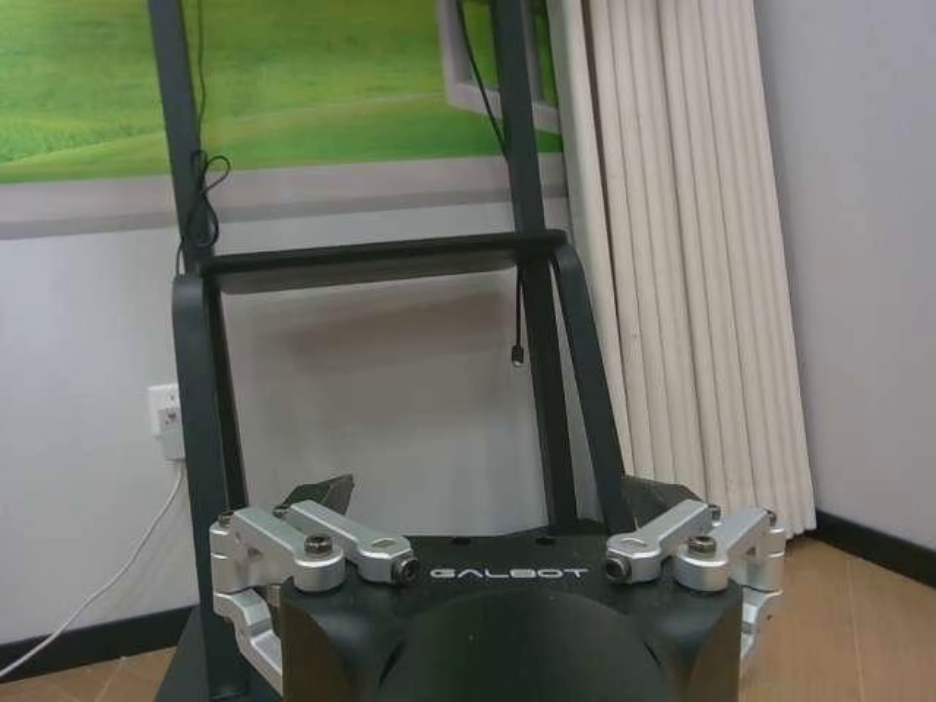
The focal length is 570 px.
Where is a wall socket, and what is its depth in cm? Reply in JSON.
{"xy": [164, 395], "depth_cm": 92.6}
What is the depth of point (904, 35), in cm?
80.5
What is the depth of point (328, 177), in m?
0.979
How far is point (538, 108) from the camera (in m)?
1.060
